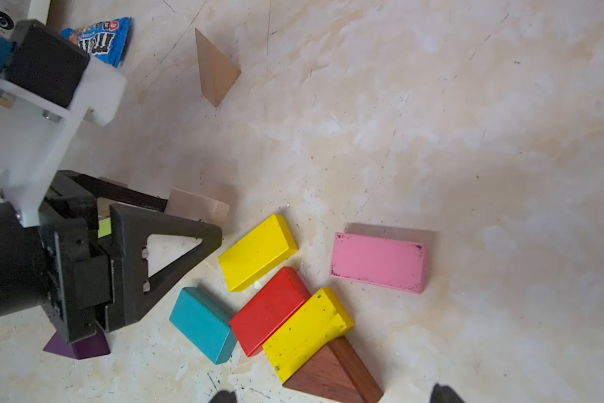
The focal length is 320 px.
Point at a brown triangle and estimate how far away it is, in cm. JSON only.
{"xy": [335, 376], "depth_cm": 19.1}
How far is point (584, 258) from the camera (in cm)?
18.0
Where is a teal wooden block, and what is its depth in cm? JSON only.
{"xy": [199, 319], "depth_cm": 25.6}
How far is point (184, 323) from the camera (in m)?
0.261
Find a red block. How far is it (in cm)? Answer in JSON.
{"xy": [284, 293], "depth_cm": 23.1}
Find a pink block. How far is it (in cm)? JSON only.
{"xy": [376, 261], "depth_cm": 20.9}
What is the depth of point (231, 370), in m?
0.254
